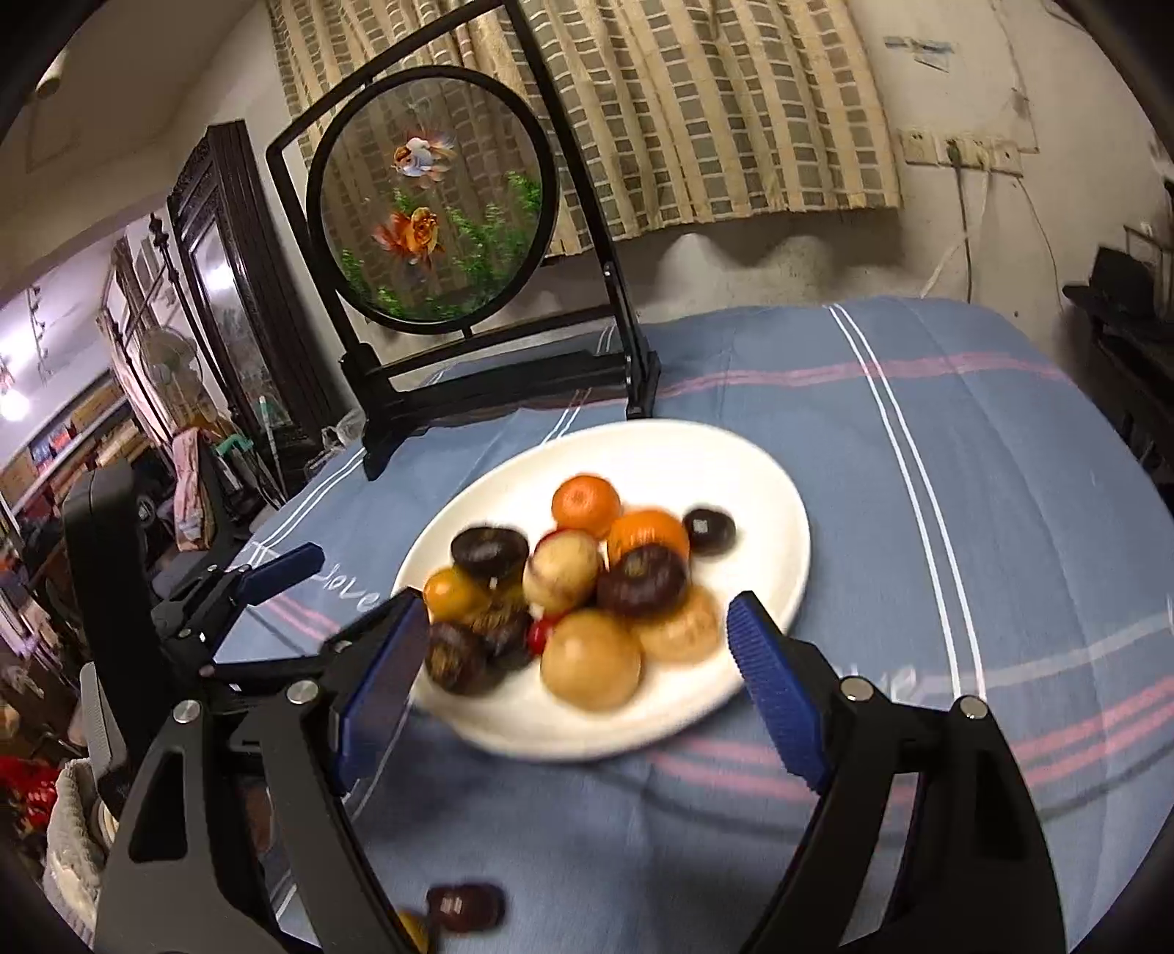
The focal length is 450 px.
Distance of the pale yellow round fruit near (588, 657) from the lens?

Looks like 7.0 inches.

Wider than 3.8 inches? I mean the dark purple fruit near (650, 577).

no

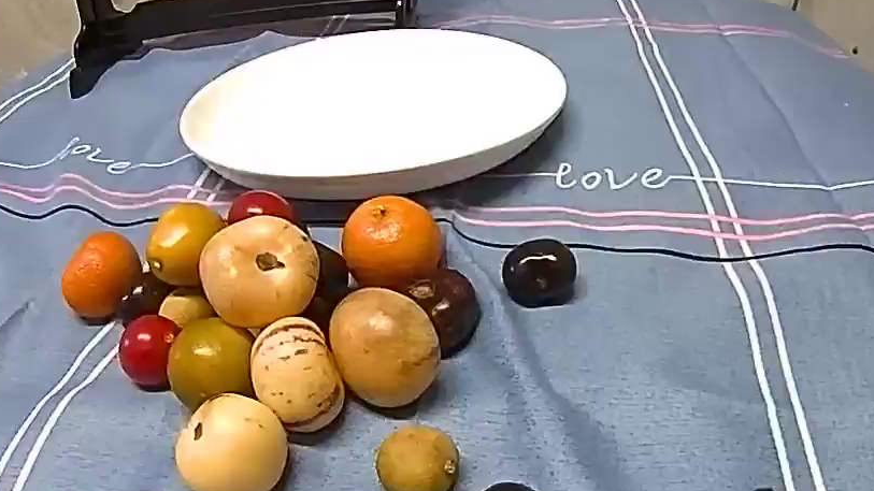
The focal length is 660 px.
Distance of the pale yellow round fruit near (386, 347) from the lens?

Looks like 9.0 inches.

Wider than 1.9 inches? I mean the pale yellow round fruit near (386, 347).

no

